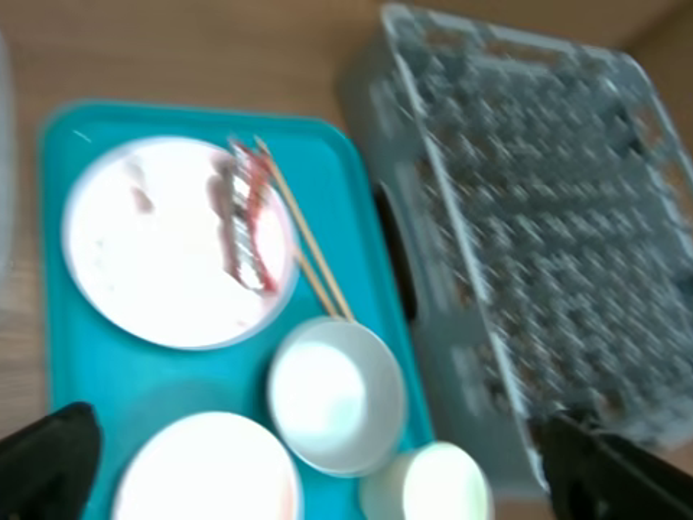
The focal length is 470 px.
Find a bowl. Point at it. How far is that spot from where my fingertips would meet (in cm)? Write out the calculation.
Where the fingertips would meet: at (319, 427), depth ~ 9.5 cm
Bowl: at (337, 384), depth ~ 41.7 cm
Ahead = object depth - fingertip depth = 41.7 - 9.5 = 32.2 cm
Right of the fingertips ~ 1.2 cm
Down from the fingertips ~ 7.6 cm
Straight-line distance = sqrt(ahead**2 + right**2 + down**2) = sqrt(32.2**2 + 1.2**2 + 7.6**2) = 33.1 cm
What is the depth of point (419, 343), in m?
0.47
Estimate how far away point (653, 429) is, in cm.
47.7
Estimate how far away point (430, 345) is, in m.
0.46
